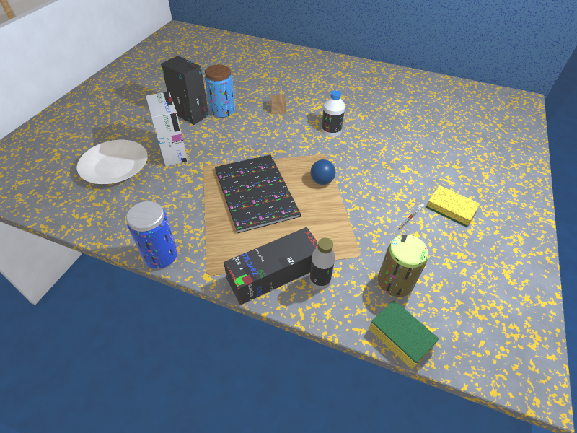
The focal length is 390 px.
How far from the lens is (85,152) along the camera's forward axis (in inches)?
43.33

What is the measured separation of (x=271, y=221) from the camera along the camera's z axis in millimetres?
959

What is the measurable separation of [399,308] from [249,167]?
0.56 meters

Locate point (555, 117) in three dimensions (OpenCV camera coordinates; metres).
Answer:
(1.644, -0.612, 2.379)

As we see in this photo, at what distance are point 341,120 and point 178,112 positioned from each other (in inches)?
20.57

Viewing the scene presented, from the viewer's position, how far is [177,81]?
1141mm

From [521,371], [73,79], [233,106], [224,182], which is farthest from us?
[73,79]

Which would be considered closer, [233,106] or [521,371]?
[521,371]

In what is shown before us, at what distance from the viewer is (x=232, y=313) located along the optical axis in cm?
147.2

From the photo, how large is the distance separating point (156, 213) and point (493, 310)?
73.8 cm

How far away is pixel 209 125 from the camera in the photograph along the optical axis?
4.041ft

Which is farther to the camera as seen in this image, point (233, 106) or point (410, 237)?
point (233, 106)

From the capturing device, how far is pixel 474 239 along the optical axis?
95.0 cm

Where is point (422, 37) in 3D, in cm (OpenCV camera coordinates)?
(49.0, -65.6, 141.2)

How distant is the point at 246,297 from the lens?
2.653 ft

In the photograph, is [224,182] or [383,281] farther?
[224,182]

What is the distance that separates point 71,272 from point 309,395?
106.5 cm

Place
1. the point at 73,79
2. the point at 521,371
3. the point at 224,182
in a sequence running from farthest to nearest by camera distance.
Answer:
the point at 73,79
the point at 224,182
the point at 521,371

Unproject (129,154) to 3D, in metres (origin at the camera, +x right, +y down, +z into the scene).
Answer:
(-0.464, -0.180, 1.124)

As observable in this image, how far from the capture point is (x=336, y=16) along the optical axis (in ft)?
4.83

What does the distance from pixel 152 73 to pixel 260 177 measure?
2.329ft

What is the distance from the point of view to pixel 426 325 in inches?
31.44

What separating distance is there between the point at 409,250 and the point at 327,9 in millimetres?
1108
